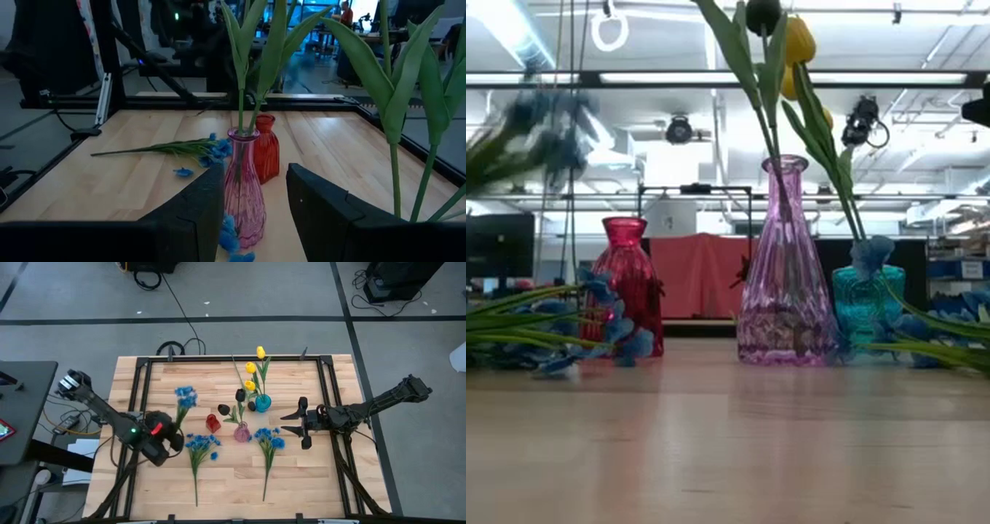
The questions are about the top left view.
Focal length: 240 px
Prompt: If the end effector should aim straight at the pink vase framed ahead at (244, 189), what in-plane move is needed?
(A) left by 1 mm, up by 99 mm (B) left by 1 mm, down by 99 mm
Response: B

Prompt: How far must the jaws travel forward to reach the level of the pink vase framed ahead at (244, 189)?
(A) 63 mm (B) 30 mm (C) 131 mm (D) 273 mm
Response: C

